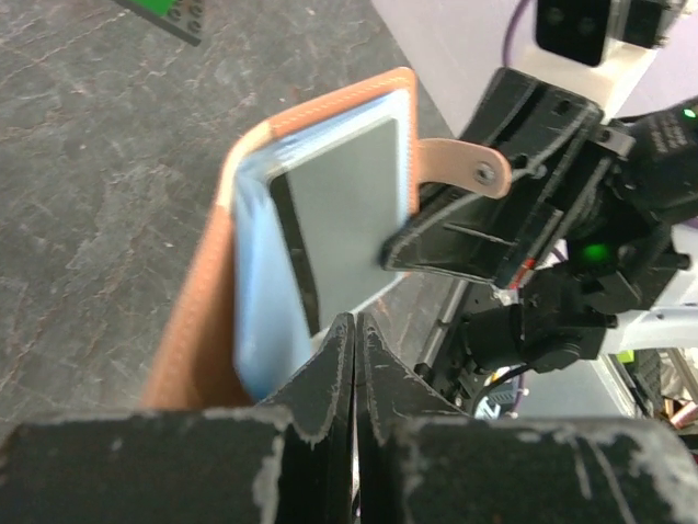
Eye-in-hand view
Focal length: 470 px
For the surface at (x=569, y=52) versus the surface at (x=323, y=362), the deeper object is the surface at (x=569, y=52).
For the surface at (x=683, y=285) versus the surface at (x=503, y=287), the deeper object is the surface at (x=683, y=285).
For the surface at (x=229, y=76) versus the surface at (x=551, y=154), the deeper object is the surface at (x=229, y=76).
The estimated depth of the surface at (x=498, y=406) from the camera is twenty-one inches.
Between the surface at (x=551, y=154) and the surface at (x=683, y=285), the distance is seven inches.
